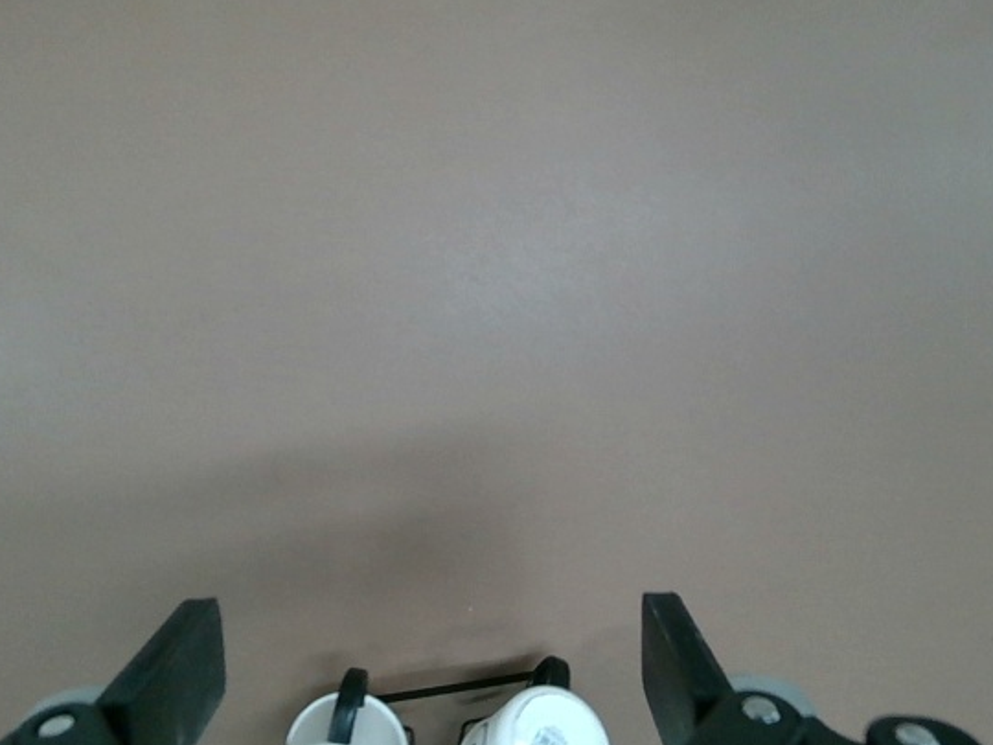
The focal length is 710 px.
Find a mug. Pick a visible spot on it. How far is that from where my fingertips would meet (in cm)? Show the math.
Where the fingertips would meet: pixel (434, 607), depth ~ 16.4 cm
Mug: pixel (348, 740), depth ~ 48.3 cm
Forward = object depth - fingertip depth = 48.3 - 16.4 = 31.9 cm
Right of the fingertips ~ -8.0 cm
Down from the fingertips ~ 20.8 cm
Straight-line distance = sqrt(forward**2 + right**2 + down**2) = sqrt(31.9**2 + (-8.0)**2 + 20.8**2) = 38.9 cm
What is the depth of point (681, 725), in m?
0.12
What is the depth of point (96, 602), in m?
0.61
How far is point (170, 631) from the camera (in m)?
0.13
